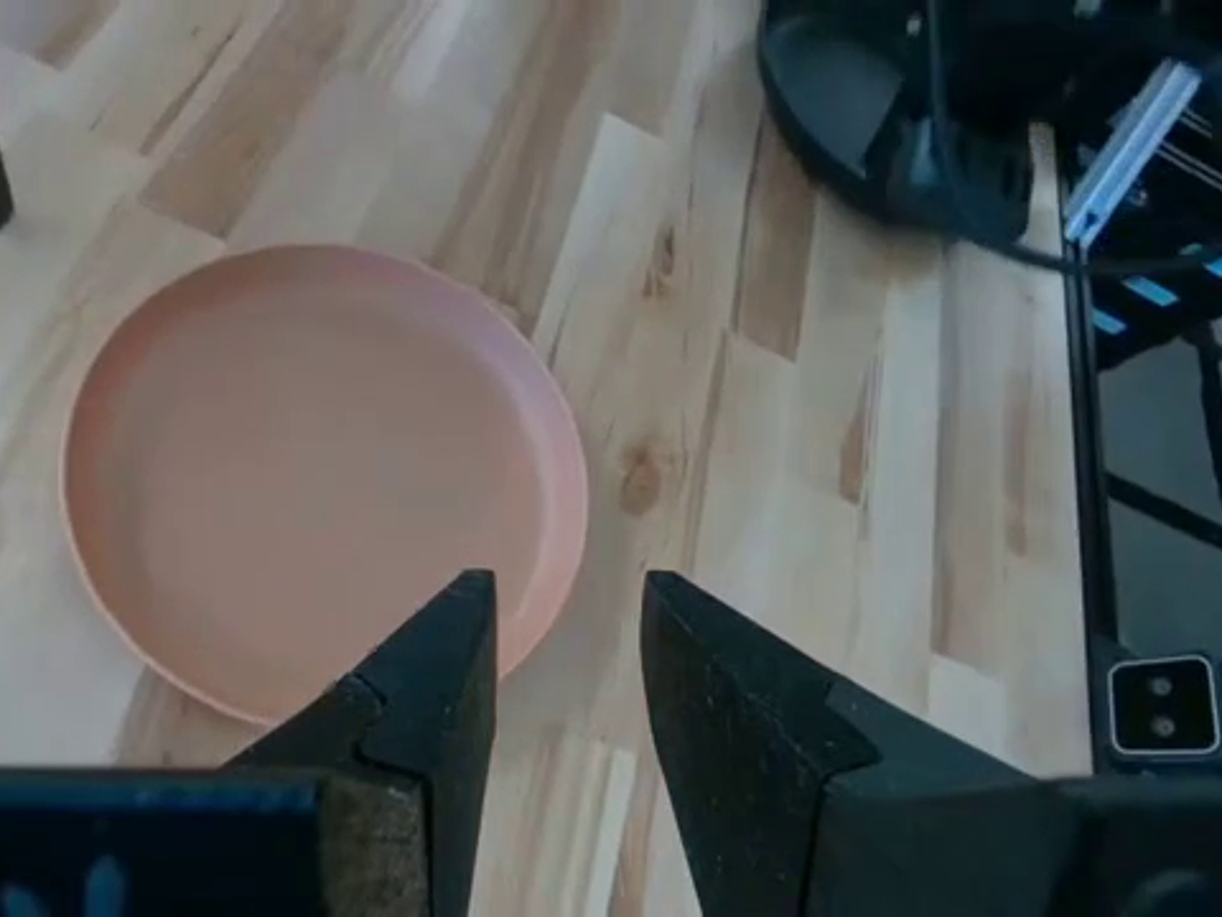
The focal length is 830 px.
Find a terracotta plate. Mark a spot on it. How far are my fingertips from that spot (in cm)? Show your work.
Where the fingertips would meet: pixel (581, 610), depth ≈ 11.0 cm
Terracotta plate: pixel (327, 454), depth ≈ 31.7 cm
Ahead = object depth − fingertip depth = 31.7 − 11.0 = 20.7 cm
Right of the fingertips ≈ -7.8 cm
Down from the fingertips ≈ -2.4 cm
Straight-line distance = √(ahead² + right² + down²) = √(20.7² + (-7.8)² + (-2.4)²) = 22.3 cm
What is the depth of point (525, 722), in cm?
30.4
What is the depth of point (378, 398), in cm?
33.3
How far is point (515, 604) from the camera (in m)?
0.320
